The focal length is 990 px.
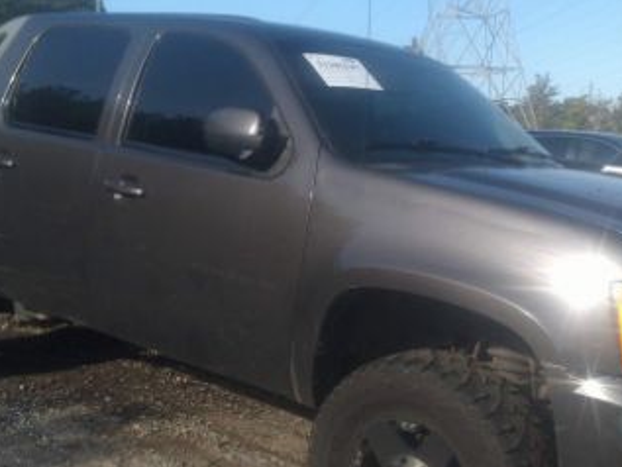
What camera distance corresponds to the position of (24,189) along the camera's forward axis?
4585mm

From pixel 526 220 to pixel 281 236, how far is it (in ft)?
3.08

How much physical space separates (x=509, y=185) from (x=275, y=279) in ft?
2.93

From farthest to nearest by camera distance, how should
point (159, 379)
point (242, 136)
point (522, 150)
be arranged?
1. point (159, 379)
2. point (522, 150)
3. point (242, 136)

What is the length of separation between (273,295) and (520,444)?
1.09m

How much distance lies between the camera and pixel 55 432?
458 centimetres

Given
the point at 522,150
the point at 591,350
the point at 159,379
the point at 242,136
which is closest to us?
the point at 591,350

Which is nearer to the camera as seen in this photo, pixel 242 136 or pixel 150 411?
pixel 242 136

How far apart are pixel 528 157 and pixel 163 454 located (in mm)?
2057

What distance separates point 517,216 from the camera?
3048mm

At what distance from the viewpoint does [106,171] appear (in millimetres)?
4220

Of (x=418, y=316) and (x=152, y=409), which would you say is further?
(x=152, y=409)

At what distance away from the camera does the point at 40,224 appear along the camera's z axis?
450cm

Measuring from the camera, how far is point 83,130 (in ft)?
14.5

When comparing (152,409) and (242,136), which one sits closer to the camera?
(242,136)

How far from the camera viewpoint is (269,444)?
4.55 meters

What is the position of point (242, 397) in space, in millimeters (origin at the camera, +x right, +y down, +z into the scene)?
(-358, 855, 5170)

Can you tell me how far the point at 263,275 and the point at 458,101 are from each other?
1391 millimetres

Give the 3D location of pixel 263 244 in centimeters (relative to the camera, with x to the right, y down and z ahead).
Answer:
(-17, 4, 362)

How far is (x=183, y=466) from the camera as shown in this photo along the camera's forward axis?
4.24 meters

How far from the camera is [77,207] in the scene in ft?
14.2

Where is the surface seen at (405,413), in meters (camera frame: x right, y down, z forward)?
(0.30, 0.57, 3.14)

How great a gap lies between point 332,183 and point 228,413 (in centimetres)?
188
